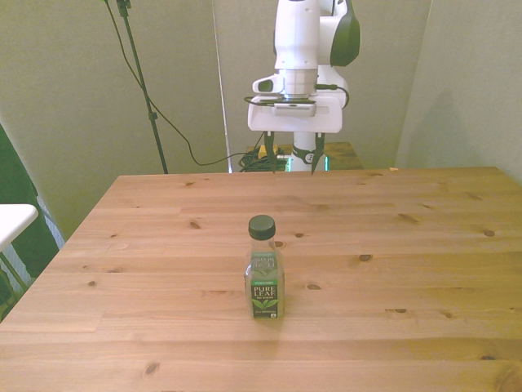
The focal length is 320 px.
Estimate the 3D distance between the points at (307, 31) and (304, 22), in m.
0.016
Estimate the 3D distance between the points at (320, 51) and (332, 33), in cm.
3.9
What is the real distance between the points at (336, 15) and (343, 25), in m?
0.080
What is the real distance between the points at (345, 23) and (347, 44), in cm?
4.4
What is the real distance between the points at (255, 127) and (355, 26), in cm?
28.8
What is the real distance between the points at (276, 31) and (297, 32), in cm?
4.7
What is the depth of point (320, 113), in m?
0.662
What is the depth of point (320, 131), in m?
0.677
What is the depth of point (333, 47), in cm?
66.1
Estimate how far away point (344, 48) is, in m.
0.656
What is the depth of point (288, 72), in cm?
61.8
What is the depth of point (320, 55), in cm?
67.7
